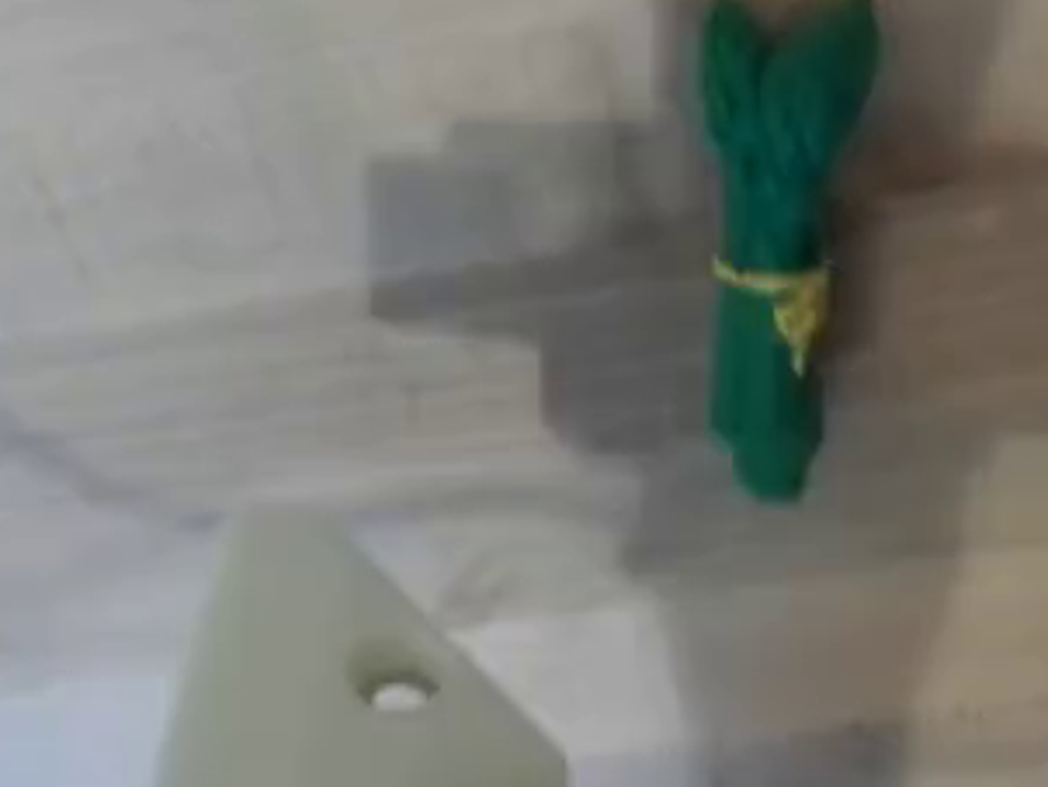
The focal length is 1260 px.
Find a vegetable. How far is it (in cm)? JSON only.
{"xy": [779, 244], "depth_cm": 25.2}
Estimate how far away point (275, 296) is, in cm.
28.1
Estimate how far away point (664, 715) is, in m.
0.326
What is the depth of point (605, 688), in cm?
32.2
